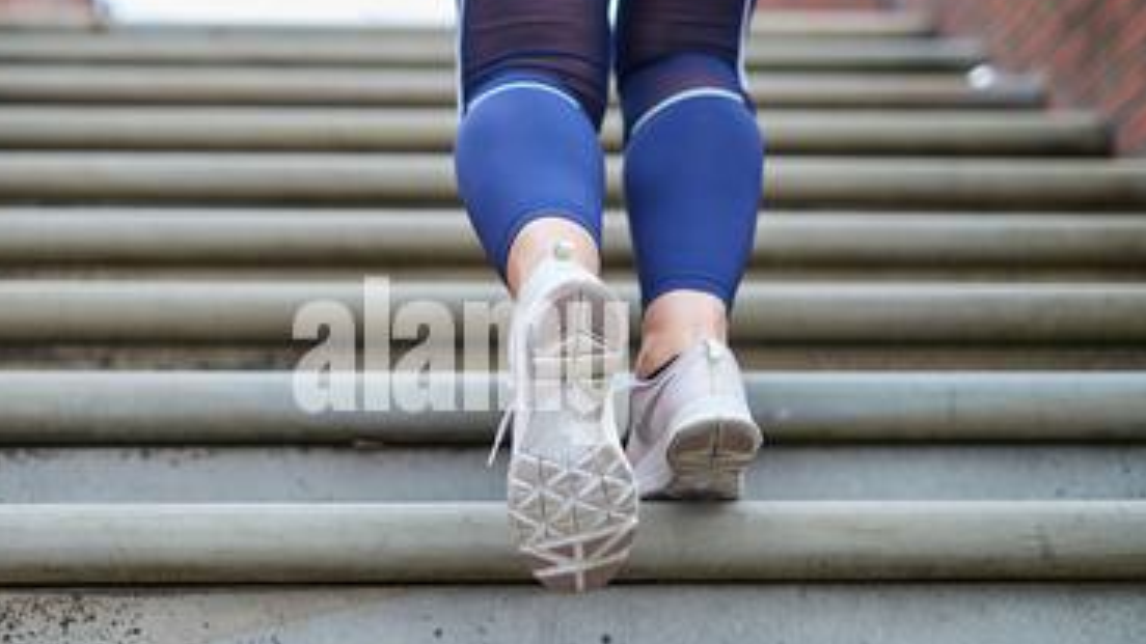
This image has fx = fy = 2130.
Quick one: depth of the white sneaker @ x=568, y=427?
155.6 centimetres
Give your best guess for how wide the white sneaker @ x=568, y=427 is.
8.7 centimetres
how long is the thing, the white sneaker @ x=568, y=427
25.0 centimetres
